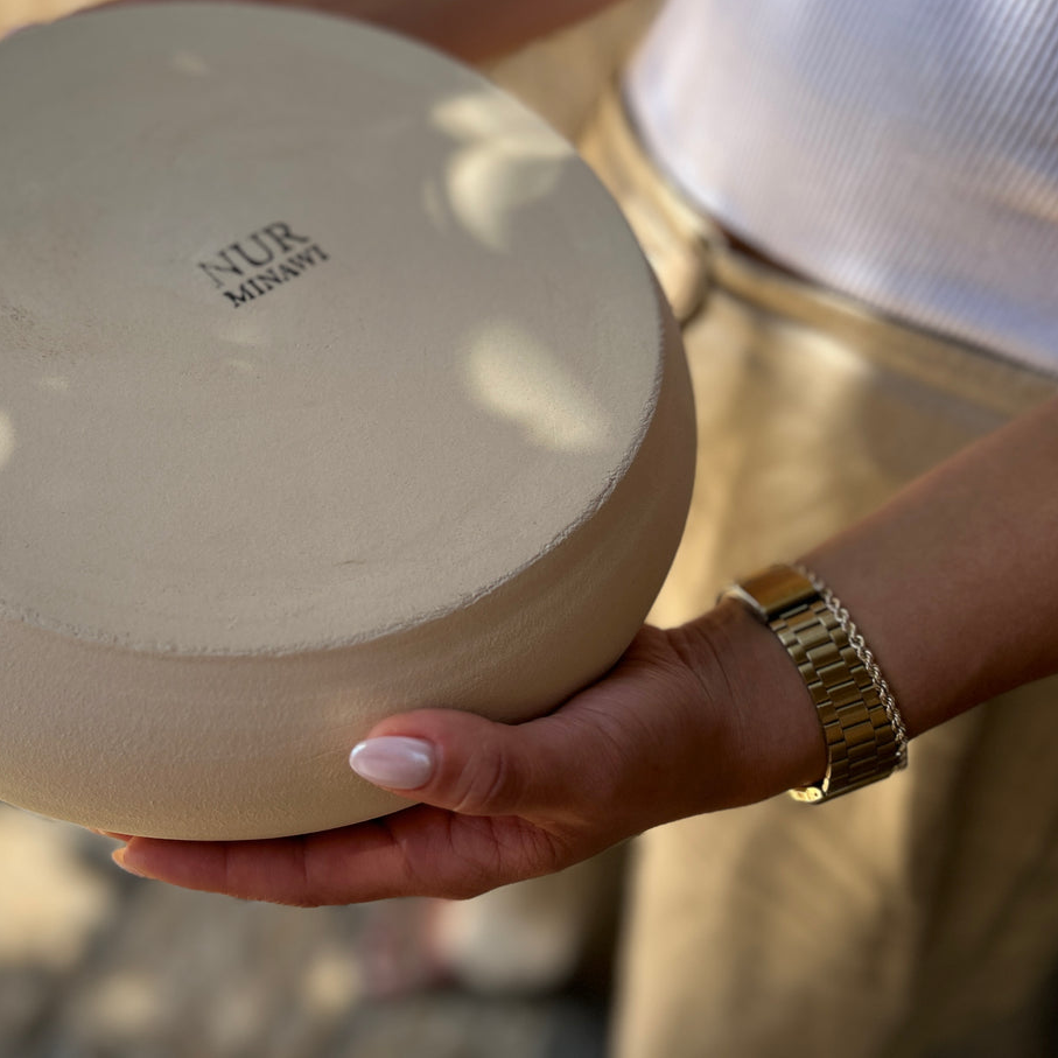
From where the picture was taken, the gold wristwatch is about 50.9 cm away.
